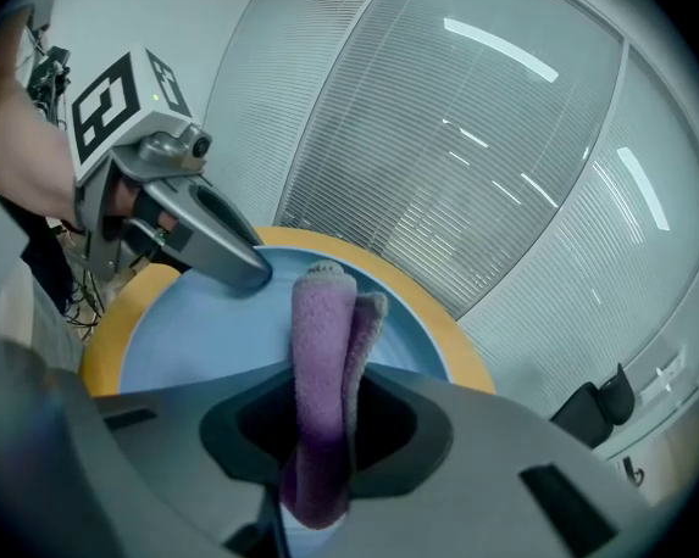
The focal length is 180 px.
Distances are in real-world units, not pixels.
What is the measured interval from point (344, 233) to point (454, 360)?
2.223 feet

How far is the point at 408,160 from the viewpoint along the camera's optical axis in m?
0.615

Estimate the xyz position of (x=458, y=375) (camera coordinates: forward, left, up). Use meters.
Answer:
(0.443, -0.303, -0.267)

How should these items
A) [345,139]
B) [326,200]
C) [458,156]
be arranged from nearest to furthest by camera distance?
[458,156]
[345,139]
[326,200]

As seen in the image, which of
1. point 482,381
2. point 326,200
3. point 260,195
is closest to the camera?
point 482,381

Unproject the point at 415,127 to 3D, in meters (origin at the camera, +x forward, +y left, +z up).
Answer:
(0.549, -0.257, 0.560)

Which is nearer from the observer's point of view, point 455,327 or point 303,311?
point 303,311

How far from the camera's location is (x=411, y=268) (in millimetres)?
782

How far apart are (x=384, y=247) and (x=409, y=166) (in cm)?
35.0

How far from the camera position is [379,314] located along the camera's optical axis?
0.075 metres

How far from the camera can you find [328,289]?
0.268 feet

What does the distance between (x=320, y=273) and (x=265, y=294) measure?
0.260 feet

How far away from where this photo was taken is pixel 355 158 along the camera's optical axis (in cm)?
69.5

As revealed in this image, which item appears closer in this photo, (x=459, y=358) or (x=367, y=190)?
(x=459, y=358)

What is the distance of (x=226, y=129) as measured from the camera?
0.876 meters

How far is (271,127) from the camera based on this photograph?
0.756 metres

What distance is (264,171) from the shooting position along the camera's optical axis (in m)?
0.892

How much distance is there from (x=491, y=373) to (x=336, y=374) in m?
1.115

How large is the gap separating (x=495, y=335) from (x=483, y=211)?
1.778ft

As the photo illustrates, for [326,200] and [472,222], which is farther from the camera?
[326,200]

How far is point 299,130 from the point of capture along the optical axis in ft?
2.333

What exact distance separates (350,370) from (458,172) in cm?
75.3

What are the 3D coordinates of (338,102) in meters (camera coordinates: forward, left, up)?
(0.606, 0.031, 0.765)
